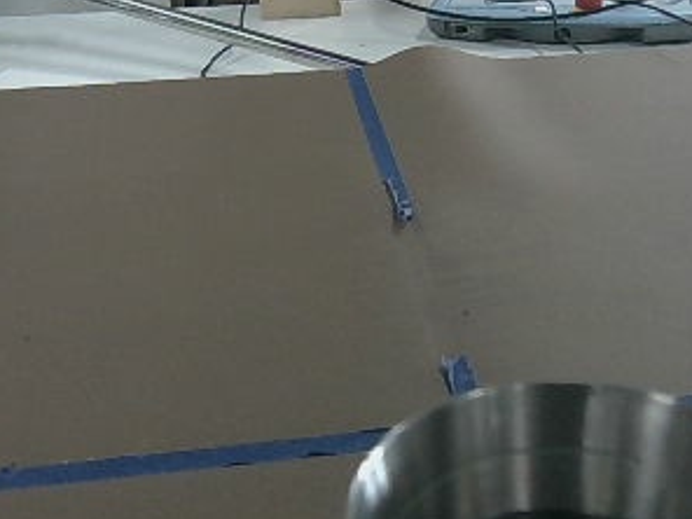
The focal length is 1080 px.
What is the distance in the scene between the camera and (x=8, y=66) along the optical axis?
3.701ft

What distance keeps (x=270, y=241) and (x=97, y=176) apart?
124mm

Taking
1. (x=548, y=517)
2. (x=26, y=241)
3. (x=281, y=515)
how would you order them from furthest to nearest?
(x=26, y=241)
(x=281, y=515)
(x=548, y=517)

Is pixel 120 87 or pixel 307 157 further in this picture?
pixel 120 87

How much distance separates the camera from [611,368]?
35.6 cm

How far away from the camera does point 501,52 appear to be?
1.097 metres

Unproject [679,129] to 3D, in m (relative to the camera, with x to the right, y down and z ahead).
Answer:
(0.174, -0.068, 0.555)

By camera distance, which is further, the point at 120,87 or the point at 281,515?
the point at 120,87

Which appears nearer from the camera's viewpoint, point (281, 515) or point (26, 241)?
point (281, 515)

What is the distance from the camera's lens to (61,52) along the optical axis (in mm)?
1167

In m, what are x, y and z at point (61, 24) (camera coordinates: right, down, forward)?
(-0.329, -0.273, 1.277)

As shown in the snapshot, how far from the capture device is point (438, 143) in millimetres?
554

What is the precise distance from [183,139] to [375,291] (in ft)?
0.681

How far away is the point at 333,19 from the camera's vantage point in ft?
4.108

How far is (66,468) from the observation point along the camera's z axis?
1.076 feet

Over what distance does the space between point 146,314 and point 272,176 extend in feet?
0.453

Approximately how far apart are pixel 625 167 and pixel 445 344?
184 mm

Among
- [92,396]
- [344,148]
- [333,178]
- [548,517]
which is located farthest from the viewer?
[344,148]

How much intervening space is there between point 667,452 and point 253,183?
402 mm

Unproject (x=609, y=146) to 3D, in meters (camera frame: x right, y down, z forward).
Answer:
(0.133, -0.057, 0.539)

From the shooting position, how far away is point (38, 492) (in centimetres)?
31.9

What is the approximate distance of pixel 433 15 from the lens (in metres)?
1.144
